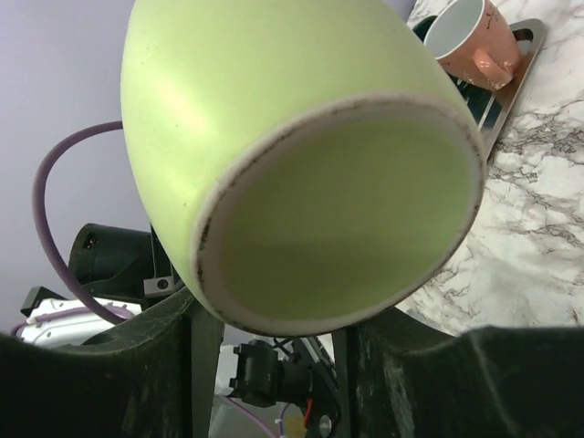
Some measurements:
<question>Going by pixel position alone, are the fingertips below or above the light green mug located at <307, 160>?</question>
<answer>below</answer>
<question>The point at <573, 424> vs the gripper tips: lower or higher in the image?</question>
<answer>lower</answer>
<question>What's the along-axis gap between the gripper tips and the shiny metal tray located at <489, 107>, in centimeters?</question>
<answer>32.7 cm</answer>
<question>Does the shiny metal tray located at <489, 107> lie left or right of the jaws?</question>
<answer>right</answer>
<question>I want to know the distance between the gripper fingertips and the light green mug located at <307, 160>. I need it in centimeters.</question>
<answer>9.3 cm</answer>
